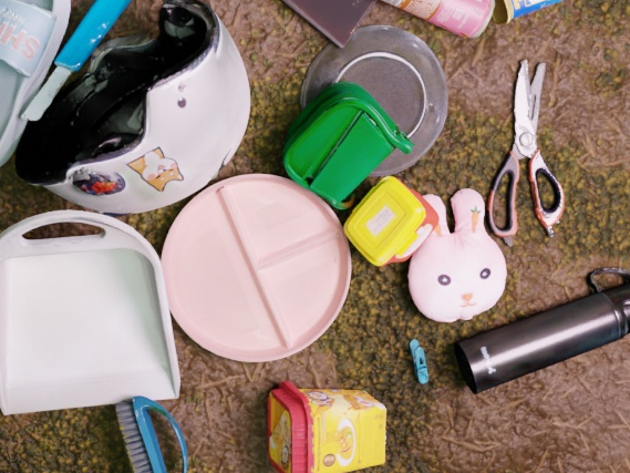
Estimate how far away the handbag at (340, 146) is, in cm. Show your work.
Edge pixels: (291, 180), (378, 104)
Real size ≈ 13.4 cm
Size in the image = √((378 - 291)² + (180 - 104)²) = 116 px
Focal length ≈ 1020 px
Distance = focal length · real size / size in the image = 1020 · 13.4 / 116 = 117.8 cm
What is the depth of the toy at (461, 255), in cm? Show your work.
Edge pixels: (461, 188), (461, 321)
Real size ≈ 16.1 cm
Size in the image = 321 - 188 = 133 px
Distance = focal length · real size / size in the image = 1020 · 16.1 / 133 = 123.5 cm
